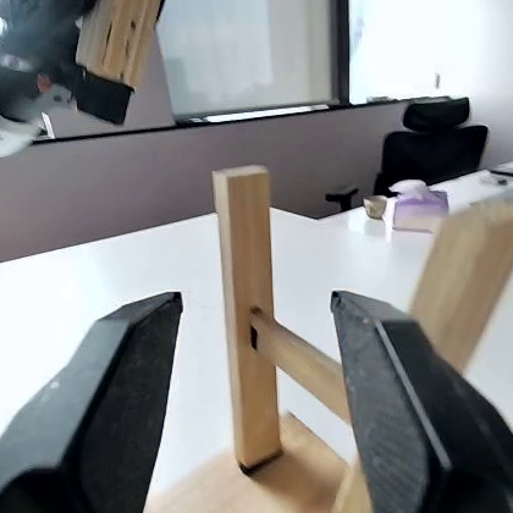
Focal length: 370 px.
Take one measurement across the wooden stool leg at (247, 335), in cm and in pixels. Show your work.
Actual size ≈ 20.9 cm
Edge pixels: (240, 169), (254, 469)
Apparent size = √((254 - 240)² + (469 - 169)²) = 300 px
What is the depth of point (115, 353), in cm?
6.8
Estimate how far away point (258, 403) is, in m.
0.262
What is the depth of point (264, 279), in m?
0.250
